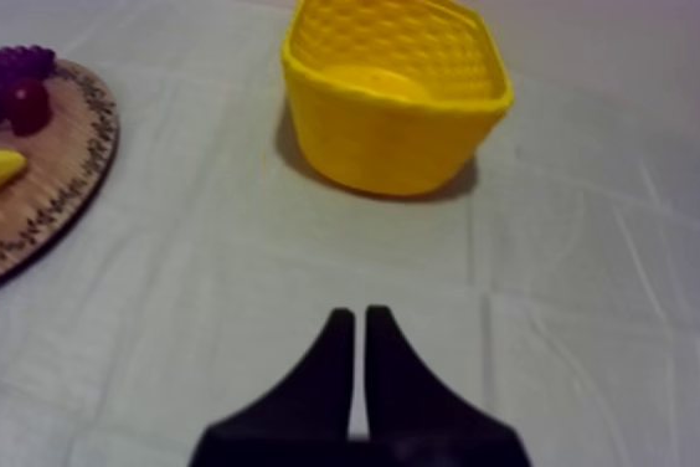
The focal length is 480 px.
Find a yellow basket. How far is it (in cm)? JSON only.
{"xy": [415, 49], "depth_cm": 48.4}
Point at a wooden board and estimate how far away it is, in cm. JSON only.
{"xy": [21, 217], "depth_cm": 29.0}
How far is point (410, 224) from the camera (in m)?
0.39
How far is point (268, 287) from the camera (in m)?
0.32
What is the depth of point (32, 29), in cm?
45.4
